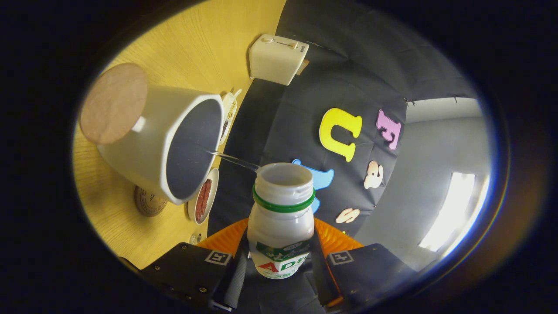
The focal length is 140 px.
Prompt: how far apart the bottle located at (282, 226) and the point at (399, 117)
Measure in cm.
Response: That's roughly 173.9 centimeters.

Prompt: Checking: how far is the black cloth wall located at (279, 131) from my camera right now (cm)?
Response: It's about 77.6 centimeters away.

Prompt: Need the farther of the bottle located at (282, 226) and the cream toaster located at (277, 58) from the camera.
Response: That would be the cream toaster.

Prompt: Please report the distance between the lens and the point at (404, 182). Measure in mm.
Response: It's 1117 millimeters away.

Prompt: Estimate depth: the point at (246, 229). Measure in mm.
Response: It's 116 millimeters away.

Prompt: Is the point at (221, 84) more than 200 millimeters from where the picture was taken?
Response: Yep

